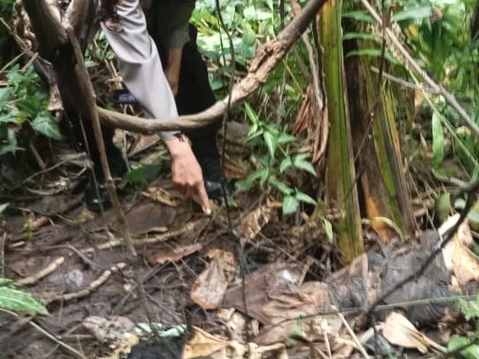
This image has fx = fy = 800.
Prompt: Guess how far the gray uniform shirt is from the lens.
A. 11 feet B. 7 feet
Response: B

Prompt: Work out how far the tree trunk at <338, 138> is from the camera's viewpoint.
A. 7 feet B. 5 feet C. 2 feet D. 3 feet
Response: A

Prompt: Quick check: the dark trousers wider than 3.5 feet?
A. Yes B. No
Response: B

